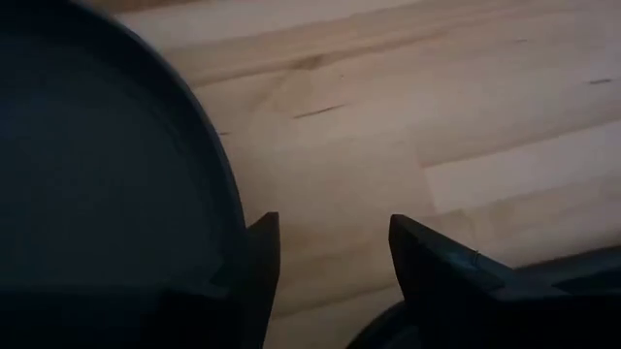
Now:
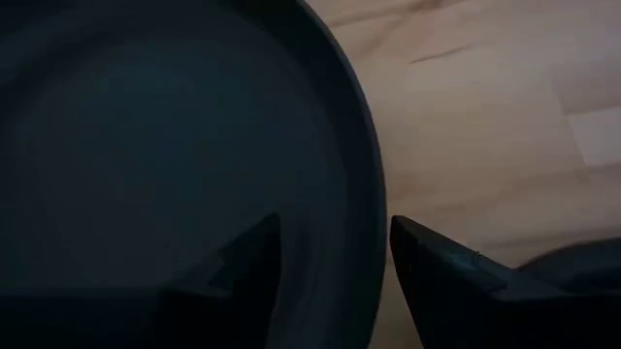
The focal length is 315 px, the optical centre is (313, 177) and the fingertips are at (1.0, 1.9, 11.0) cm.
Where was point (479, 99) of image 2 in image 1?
[354, 153]
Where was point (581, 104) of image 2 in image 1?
[435, 158]
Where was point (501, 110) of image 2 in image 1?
[371, 163]
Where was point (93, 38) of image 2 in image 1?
out of view
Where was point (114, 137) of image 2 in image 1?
out of view
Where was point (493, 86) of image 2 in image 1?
[365, 142]
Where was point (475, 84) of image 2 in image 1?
[351, 140]
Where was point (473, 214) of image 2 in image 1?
[353, 262]
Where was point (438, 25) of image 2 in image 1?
[317, 83]
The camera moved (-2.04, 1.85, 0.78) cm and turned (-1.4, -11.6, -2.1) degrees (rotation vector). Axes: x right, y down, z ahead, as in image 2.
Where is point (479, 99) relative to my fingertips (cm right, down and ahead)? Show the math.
Same point in image 1: (354, 153)
Lens distortion: small
Without the rotation = (354, 153) rotated by (1.4, 11.6, 2.1) degrees = (423, 147)
Parallax in x = 423 - 479 = -56 px
Pixels from centre = 423 - 313 = 110 px
Depth = (focal length * move right - pixels from centre * move ahead) / parallax = (315 * (-2.04) - 110 * 0.78) / (-56) = (-642.6 - 85.8) / (-56) = -728.4 / (-56) = 13.0 cm
Right of the camera = (x - centre x) * depth / focal length = (479 - 313) * 13.0 / 315 = 6.9 cm
Down from the camera = (y - centre y) * depth / focal length = (99 - 177) * 13.0 / 315 = -3.2 cm
From the fingertips = (right, down, depth) - fingertips = (6.9, -3.2, 13.0) - (1.0, 1.9, 11.0) = (5.9, -5.1, 2.0) cm
Between the fingers? no
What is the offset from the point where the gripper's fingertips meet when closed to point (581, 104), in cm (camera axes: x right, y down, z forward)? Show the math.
Same point in image 1: (435, 158)
Lens distortion: small
Without the rotation = (435, 158) rotated by (1.4, 11.6, 2.1) degrees = (517, 154)
Parallax in x = 517 - 581 = -64 px
Pixels from centre = 517 - 313 = 204 px
Depth = (focal length * move right - pixels from centre * move ahead) / parallax = (315 * (-2.04) - 204 * 0.78) / (-64) = (-642.6 - 159.12) / (-64) = -801.72 / (-64) = 12.5 cm
Right of the camera ≈ 10.8 cm
Down from the camera ≈ -3.0 cm
From the fingertips = (right, down, depth) - fingertips = (10.8, -3.0, 12.5) - (1.0, 1.9, 11.0) = (9.8, -4.9, 1.5) cm
Between the fingers? no
